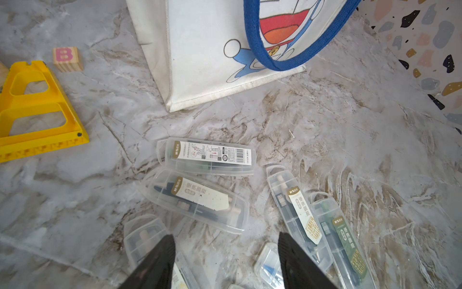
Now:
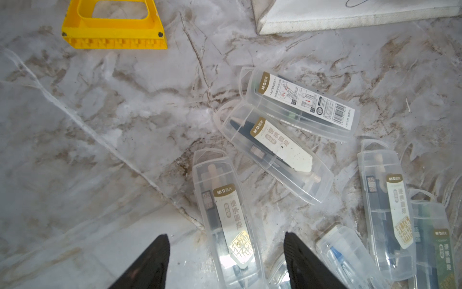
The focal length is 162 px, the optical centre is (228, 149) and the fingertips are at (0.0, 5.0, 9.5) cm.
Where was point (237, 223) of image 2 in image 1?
[174, 278]
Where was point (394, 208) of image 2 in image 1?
[300, 214]
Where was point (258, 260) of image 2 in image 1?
out of view
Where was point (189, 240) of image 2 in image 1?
out of view
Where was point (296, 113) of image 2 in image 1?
[207, 165]
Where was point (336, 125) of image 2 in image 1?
[240, 165]
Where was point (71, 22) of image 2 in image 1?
out of view
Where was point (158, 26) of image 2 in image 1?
[77, 127]
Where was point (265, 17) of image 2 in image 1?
[170, 101]
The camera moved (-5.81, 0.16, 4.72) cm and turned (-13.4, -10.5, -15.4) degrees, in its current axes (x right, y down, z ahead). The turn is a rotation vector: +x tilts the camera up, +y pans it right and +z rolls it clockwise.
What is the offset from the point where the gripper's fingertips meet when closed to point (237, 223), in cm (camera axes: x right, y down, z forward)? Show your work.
Same point in image 1: (174, 278)
Lens distortion: small
Without the rotation = (174, 278) rotated by (13.4, 10.5, 15.4) degrees = (188, 209)
Parallax in x = 188 - 237 = -49 px
Pixels from centre = 188 - 228 = -40 px
Depth = (focal length * move right - pixels from centre * move ahead) / parallax = (162 * (-5.81) - (-40) * 4.72) / (-49) = (-941.22 - (-188.8)) / (-49) = -752.42 / (-49) = 15.4 cm
Right of the camera: about 0.9 cm
Down from the camera: about 6.5 cm
Offset = (right, down, depth) - fingertips = (0.9, 6.5, 15.4) - (0.0, 5.0, 9.5) = (0.9, 1.5, 5.9) cm
Is that point where the fingertips would close? no
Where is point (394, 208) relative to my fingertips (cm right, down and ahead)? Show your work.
Same point in image 1: (300, 214)
Lens distortion: small
Without the rotation = (300, 214) rotated by (13.4, 10.5, 15.4) degrees = (315, 198)
Parallax in x = 315 - 394 = -79 px
Pixels from centre = 315 - 228 = 87 px
Depth = (focal length * move right - pixels from centre * move ahead) / parallax = (162 * (-5.81) - 87 * 4.72) / (-79) = (-941.22 - 410.64) / (-79) = -1351.86 / (-79) = 17.1 cm
Right of the camera: about 17.5 cm
Down from the camera: about 5.7 cm
Offset = (right, down, depth) - fingertips = (17.5, 5.7, 17.1) - (0.0, 5.0, 9.5) = (17.5, 0.7, 7.6) cm
Is that point where the fingertips would close? no
